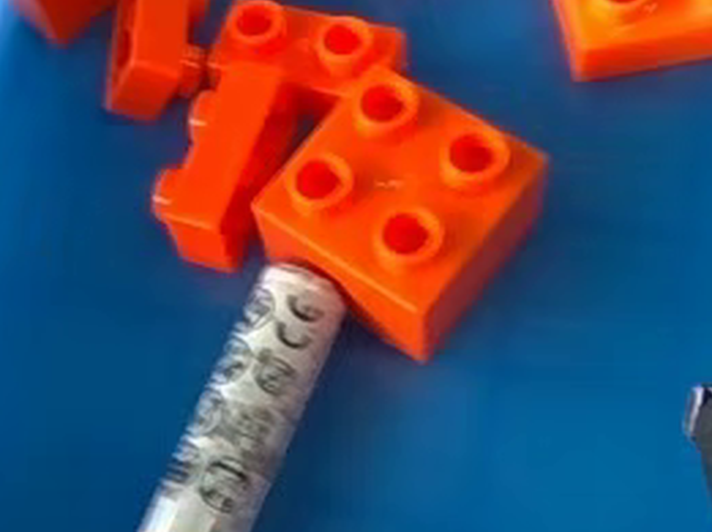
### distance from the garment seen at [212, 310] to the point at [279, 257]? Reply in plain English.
I can't find the garment in this picture.

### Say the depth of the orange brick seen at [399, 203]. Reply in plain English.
Roughly 15.2 cm from the viewpoint.

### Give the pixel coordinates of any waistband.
This photo doesn't show any waistband.

